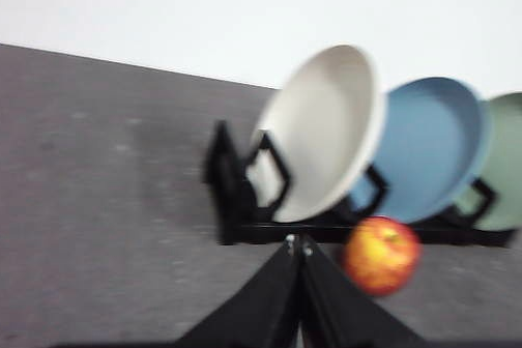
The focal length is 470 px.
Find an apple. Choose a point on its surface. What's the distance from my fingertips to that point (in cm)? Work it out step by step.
Where the fingertips would meet: pixel (298, 252), depth ~ 13.3 cm
Apple: pixel (381, 250), depth ~ 43.8 cm
Forward = object depth - fingertip depth = 43.8 - 13.3 = 30.5 cm
Right of the fingertips ~ 7.7 cm
Down from the fingertips ~ 6.0 cm
Distance = sqrt(forward**2 + right**2 + down**2) = sqrt(30.5**2 + 7.7**2 + 6.0**2) = 32.0 cm
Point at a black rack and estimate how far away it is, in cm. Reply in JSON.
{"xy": [245, 223], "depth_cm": 47.5}
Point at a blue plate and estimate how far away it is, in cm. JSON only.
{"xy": [434, 143], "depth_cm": 56.0}
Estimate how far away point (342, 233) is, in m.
0.527
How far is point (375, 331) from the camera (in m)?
0.081
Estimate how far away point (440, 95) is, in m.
0.578
